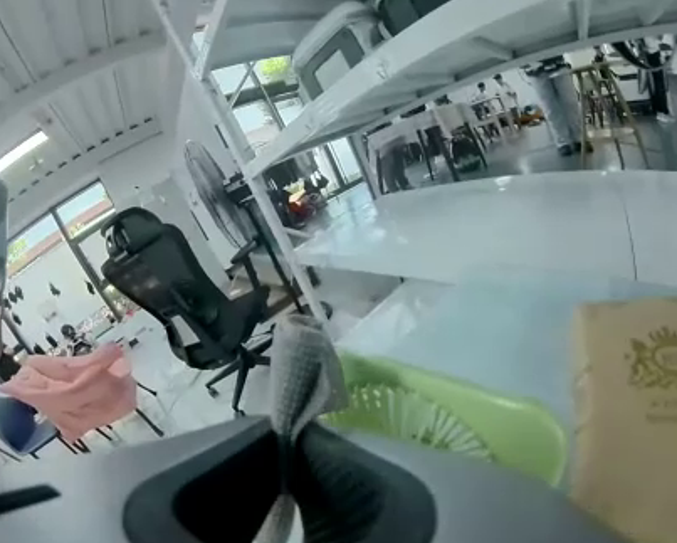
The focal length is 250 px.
distance camera the grey cloth @ [304, 363]
In feet, please. Leave out the unit.
=> 0.3
the depth at the small lime-green fan @ [452, 419] in feet? Leave out the unit.
=> 0.3
Kindly provide the distance between the grey cloth @ [304, 363] and the small lime-green fan @ [452, 419]. In feet, please. Leave out the unit.
=> 0.2
